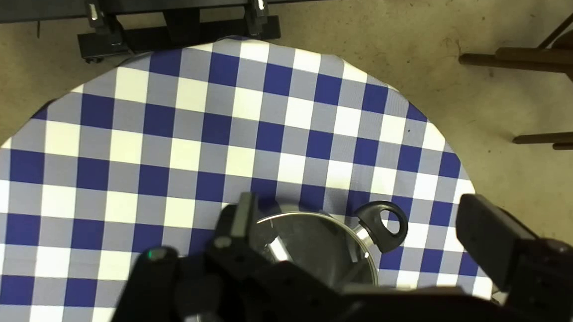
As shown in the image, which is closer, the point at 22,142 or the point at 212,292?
the point at 212,292

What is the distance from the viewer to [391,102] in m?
0.593

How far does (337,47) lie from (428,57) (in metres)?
0.345

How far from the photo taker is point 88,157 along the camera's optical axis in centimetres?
50.6

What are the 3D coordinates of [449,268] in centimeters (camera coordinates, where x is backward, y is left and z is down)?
(-65.9, -29.6, 19.5)

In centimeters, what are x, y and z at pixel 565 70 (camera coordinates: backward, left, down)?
(-104.2, -79.0, -25.6)

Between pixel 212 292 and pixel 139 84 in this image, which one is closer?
pixel 212 292

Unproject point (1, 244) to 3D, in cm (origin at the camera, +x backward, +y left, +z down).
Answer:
(-49.6, 38.9, 11.4)

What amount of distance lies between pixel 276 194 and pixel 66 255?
0.311 metres

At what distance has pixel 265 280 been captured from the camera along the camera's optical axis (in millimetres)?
91

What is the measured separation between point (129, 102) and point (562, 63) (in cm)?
113.5

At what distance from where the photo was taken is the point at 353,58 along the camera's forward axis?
126.9 cm

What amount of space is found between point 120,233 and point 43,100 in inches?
33.48

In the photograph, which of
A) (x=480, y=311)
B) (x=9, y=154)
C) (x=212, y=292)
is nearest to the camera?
(x=480, y=311)

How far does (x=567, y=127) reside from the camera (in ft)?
4.879

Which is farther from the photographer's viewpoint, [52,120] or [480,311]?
[52,120]

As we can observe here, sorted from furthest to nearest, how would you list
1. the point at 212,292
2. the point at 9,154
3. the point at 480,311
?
1. the point at 9,154
2. the point at 212,292
3. the point at 480,311

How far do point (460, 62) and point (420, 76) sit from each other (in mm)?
167

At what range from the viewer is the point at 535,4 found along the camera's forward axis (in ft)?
4.548

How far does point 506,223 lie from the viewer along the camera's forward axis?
0.130 metres

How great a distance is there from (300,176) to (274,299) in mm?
490

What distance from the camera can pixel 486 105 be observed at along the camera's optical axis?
139.7 centimetres

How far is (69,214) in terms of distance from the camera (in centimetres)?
51.0
